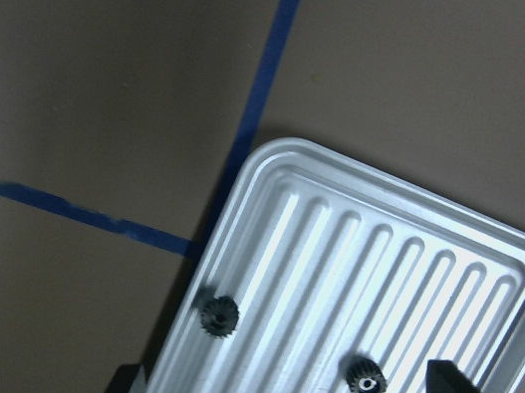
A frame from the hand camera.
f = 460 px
1. Fingertips: closer than 7 inches to the small toothed wheel seen at column 220, row 313? (yes/no)
yes
